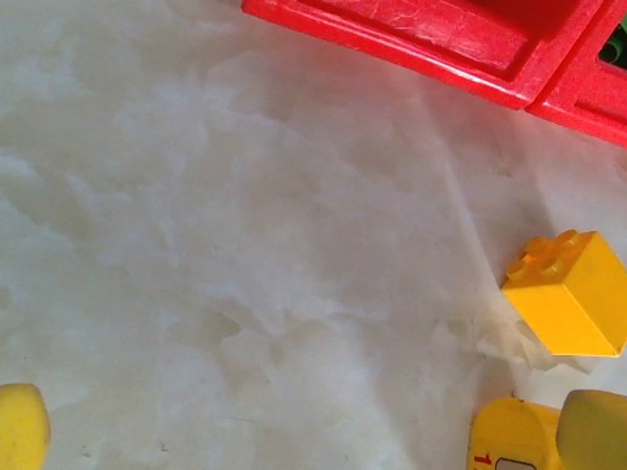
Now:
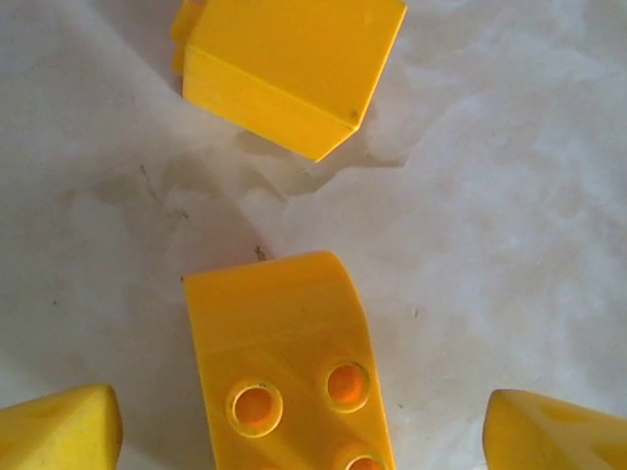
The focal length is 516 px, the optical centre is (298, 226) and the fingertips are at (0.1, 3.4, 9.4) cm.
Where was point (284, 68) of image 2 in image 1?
[596, 312]
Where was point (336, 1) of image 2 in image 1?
[622, 287]
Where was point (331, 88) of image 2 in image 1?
[612, 330]
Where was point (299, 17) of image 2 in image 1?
[607, 289]
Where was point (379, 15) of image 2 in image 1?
out of view
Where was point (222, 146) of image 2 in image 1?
[510, 324]
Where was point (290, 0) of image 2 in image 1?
[605, 278]
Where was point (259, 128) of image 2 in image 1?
[536, 324]
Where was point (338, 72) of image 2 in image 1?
[616, 323]
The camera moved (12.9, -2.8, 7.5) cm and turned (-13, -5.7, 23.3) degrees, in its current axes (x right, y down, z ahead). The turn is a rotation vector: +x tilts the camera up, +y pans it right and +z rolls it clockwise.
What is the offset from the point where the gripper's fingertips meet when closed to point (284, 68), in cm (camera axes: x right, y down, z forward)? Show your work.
In image 1: (596, 312)
Lens distortion: small
Corrected for the turn = (596, 312) rotated by (13, 5.7, -23.3) degrees = (659, 53)
Disparity in x = 659 - 284 = 375 px
Pixels from centre = 659 - 298 = 361 px
Depth = (focal length * move right - pixels from centre * move ahead) / disparity = (516 * 12.9 - 361 * 7.5) / 375 = (6656.4 - 2707.5) / 375 = 3948.9 / 375 = 10.5 cm
Right of the camera = (x - centre x) * depth / focal length = (284 - 298) * 10.5 / 516 = -0.3 cm
Down from the camera = (y - centre y) * depth / focal length = (68 - 226) * 10.5 / 516 = -3.2 cm
Offset = (right, down, depth) - fingertips = (-0.3, -3.2, 10.5) - (0.1, 3.4, 9.4) = (-0.4, -6.6, 1.1) cm
Between the fingers? no
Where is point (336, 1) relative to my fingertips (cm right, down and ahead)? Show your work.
In image 1: (622, 287)
Lens distortion: small
Corrected for the turn = (622, 287) rotated by (13, 5.7, -23.3) degrees = (681, 14)
Disparity in x = 681 - 336 = 345 px
Pixels from centre = 681 - 298 = 383 px
Depth = (focal length * move right - pixels from centre * move ahead) / disparity = (516 * 12.9 - 383 * 7.5) / 345 = (6656.4 - 2872.5) / 345 = 3783.9 / 345 = 11.0 cm
Right of the camera = (x - centre x) * depth / focal length = (336 - 298) * 11.0 / 516 = 0.8 cm
Down from the camera = (y - centre y) * depth / focal length = (1 - 226) * 11.0 / 516 = -4.8 cm
Offset = (right, down, depth) - fingertips = (0.8, -4.8, 11.0) - (0.1, 3.4, 9.4) = (0.7, -8.2, 1.6) cm
Between the fingers? no
